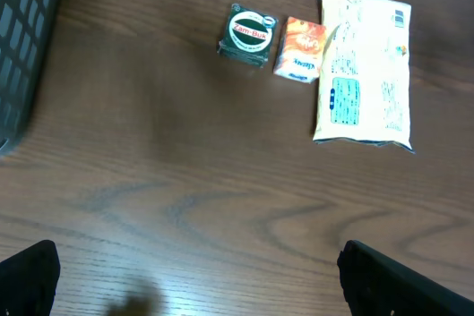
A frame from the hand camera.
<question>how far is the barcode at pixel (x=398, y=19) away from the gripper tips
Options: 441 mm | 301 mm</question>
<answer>441 mm</answer>
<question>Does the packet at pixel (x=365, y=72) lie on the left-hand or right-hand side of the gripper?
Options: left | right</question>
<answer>right</answer>
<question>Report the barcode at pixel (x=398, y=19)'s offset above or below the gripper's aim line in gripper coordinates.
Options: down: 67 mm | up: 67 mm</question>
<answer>up: 67 mm</answer>
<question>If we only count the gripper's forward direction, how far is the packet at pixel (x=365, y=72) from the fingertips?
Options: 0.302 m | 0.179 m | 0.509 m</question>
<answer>0.302 m</answer>
